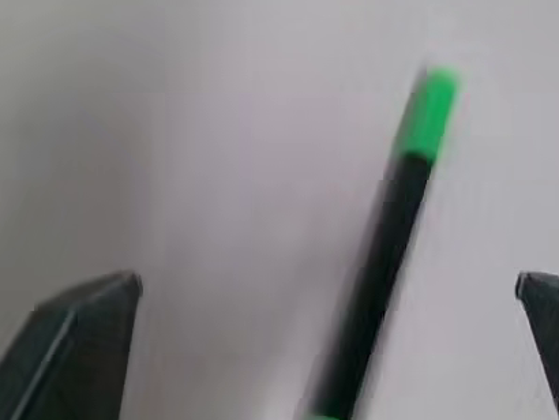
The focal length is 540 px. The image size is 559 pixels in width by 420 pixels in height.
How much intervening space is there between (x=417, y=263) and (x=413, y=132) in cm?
4.4

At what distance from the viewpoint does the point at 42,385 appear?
0.197ft

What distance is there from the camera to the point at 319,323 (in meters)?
0.148

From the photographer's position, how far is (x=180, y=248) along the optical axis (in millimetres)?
141

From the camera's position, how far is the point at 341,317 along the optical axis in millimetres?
151

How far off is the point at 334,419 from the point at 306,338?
22 millimetres

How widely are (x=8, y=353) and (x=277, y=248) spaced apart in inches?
3.73

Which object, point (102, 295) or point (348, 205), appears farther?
point (348, 205)

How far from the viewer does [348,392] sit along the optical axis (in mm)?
144

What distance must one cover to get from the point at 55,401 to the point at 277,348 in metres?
0.085

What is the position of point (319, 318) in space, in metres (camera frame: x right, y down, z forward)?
(0.011, 0.030, 0.149)

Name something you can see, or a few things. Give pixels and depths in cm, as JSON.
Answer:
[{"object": "marker", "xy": [374, 288], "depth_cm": 15.6}]

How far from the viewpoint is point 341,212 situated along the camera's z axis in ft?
0.531

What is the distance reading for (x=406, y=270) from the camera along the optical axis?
0.529ft

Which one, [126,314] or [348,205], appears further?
[348,205]

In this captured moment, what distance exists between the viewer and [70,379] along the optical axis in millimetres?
66

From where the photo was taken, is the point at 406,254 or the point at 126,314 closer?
the point at 126,314

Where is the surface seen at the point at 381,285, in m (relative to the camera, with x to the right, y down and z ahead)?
(0.029, 0.022, 0.157)
